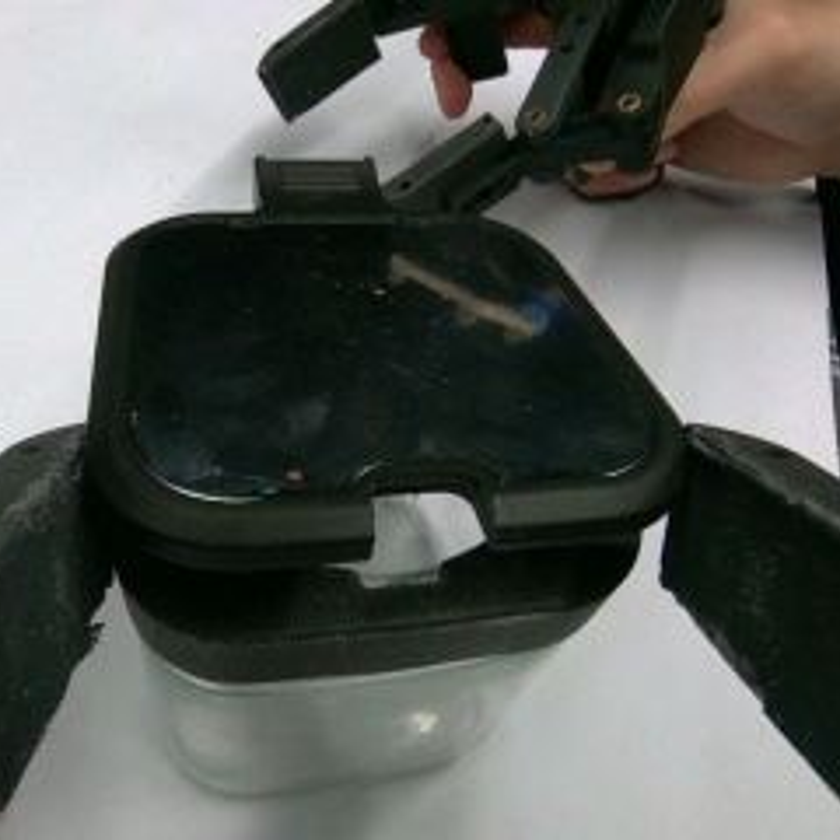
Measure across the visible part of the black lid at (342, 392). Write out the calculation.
Actual span ≈ 6.9 cm
Edges: (92, 392), (656, 392)
Span in the image = 656 − 92 = 564 px
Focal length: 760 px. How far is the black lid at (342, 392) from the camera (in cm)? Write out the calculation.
Depth = focal length × actual span ÷ span in the image = 760 × 6.9 ÷ 564 = 9.3 cm
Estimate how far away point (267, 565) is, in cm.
7.8
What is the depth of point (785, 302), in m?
0.268
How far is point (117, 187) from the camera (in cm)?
28.0
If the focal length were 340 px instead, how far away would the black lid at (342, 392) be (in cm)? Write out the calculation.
Depth = focal length × actual span ÷ span in the image = 340 × 6.9 ÷ 564 = 4.2 cm
